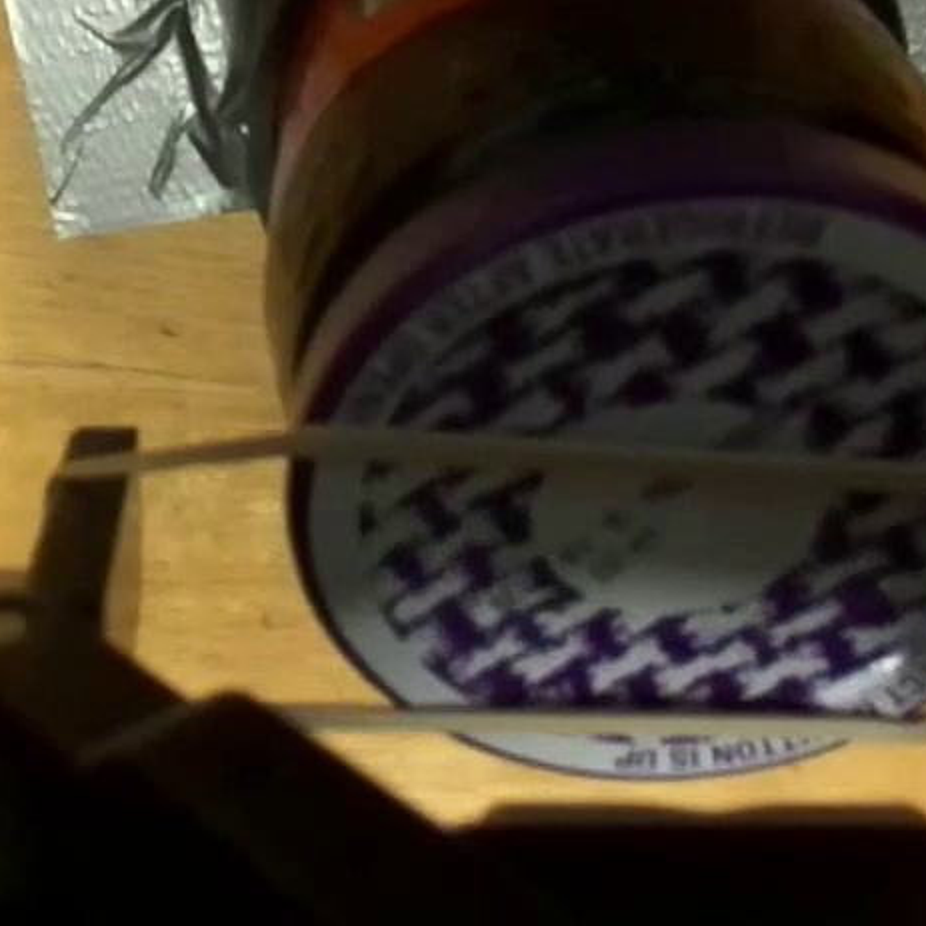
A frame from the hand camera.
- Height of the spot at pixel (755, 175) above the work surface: 126 mm
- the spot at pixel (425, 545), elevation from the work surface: 130 mm
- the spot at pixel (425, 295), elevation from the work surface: 128 mm
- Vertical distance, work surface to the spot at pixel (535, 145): 118 mm
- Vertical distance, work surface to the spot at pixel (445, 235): 124 mm
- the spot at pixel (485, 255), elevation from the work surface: 128 mm
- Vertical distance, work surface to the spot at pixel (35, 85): 0 mm
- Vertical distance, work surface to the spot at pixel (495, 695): 130 mm
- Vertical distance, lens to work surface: 230 mm
